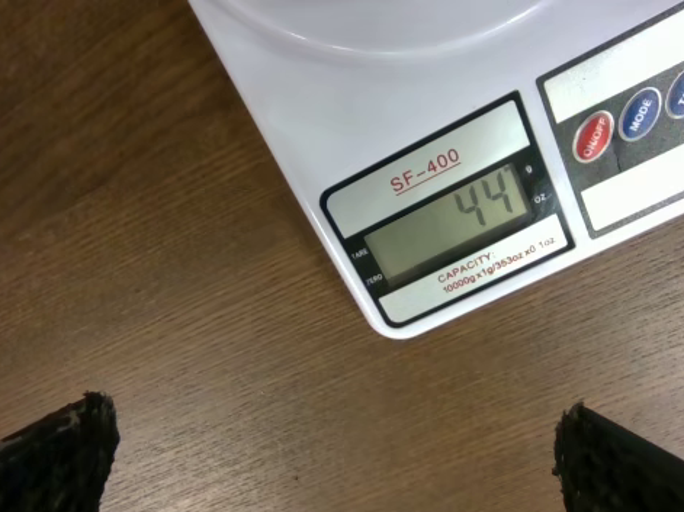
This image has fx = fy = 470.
**What would it take, sideways and vertically, for the arm to point at the scale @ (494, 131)?**
Right: 4.6 centimeters, up: 4.5 centimeters

**Does the red button lie closer than 4.8 centimeters to the tips of the claw? Write 1 for yes and 0 for no.**
0

**Along the line the hand is pointing, how far ahead of the fingertips does the scale lie?**
About 7.5 centimeters

